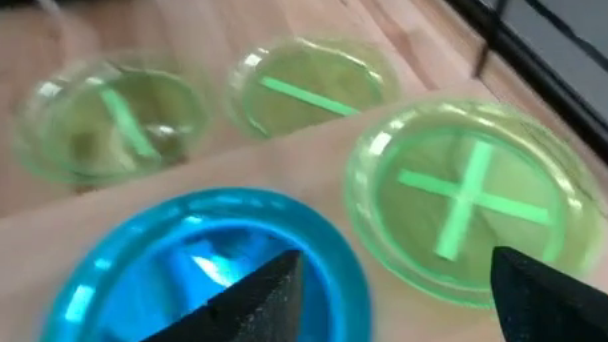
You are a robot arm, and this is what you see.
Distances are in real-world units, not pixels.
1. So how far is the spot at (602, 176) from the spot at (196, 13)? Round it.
roughly 43 centimetres
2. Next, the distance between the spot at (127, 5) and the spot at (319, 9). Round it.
Estimated: 21 centimetres.
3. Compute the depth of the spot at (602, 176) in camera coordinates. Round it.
I'd estimate 33 centimetres.
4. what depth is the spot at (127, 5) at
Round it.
Estimated at 51 centimetres.
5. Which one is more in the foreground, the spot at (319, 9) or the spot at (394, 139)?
The spot at (394, 139) is in front.
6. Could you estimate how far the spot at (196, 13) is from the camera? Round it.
Roughly 50 centimetres from the viewpoint.
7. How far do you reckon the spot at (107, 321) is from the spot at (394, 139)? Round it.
Approximately 20 centimetres.
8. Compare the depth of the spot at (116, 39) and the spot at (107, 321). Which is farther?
The spot at (116, 39) is the farther one.
